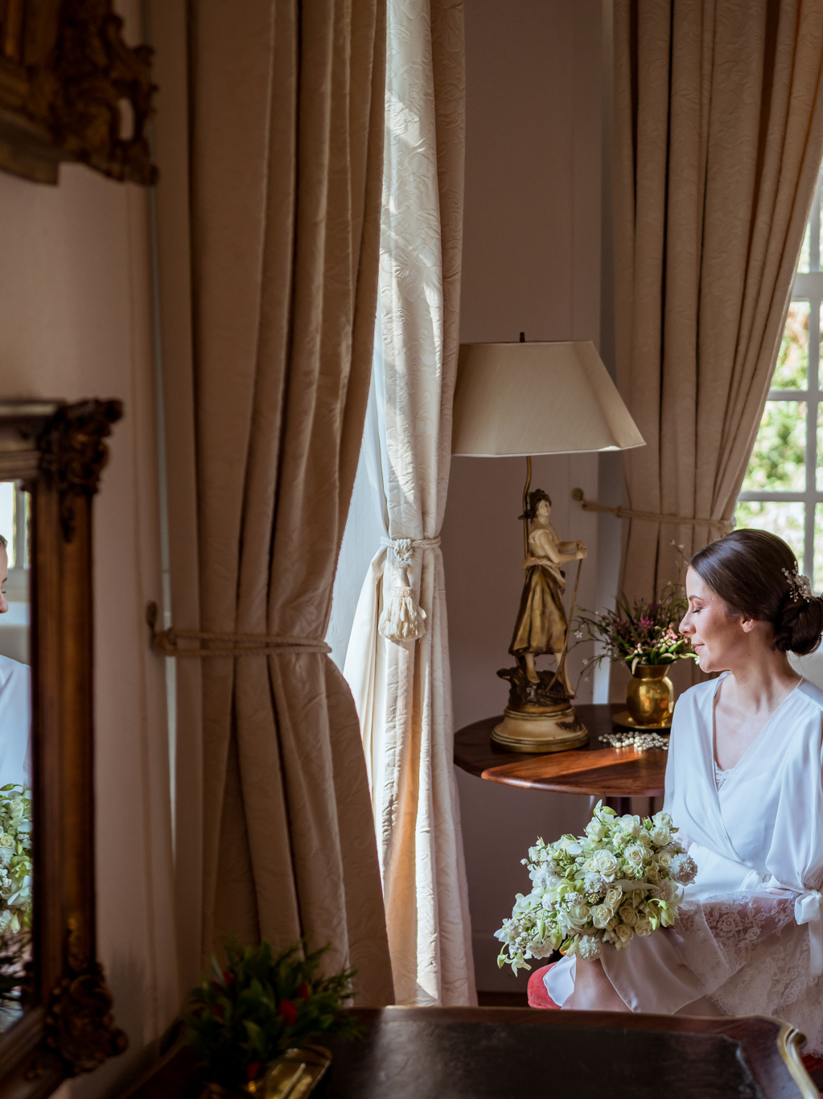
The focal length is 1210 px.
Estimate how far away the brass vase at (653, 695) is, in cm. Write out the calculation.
Endpoints: (650, 664), (650, 728)
Real size ≈ 16.2 cm
Size in the image = 728 - 664 = 64 px
Distance from the camera = focal length * real size / size in the image = 1210 * 16.2 / 64 = 306.3 cm
